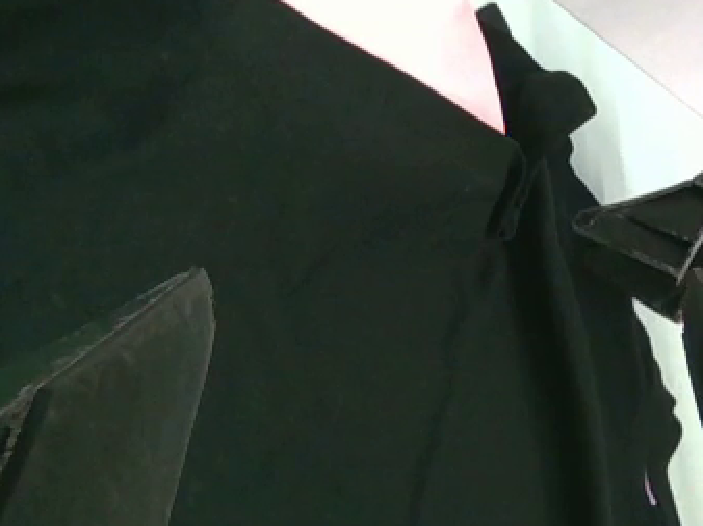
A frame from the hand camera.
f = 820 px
pixel x=342, y=400 observed depth	39.9 centimetres.
d(pixel x=342, y=400, pixel x=525, y=21)	36.4 centimetres.
range pixel x=57, y=229 to pixel x=157, y=242	4.0 centimetres.
estimated depth of pixel x=57, y=229	30.9 centimetres.
pixel x=421, y=36 z distance from camera	41.0 centimetres.
lens-to-pixel x=157, y=242 distance	33.5 centimetres.
